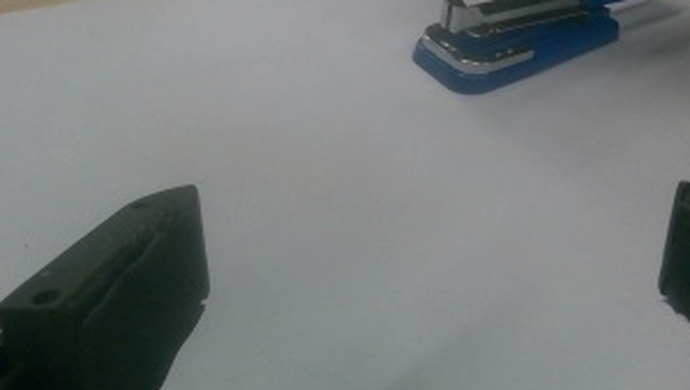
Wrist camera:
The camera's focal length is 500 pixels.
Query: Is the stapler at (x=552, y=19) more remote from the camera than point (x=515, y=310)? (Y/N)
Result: Y
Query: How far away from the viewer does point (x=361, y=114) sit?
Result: 10.1in
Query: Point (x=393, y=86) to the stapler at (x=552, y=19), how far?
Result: 4.2in
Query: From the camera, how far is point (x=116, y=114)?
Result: 10.3in
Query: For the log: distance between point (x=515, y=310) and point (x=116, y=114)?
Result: 8.4in
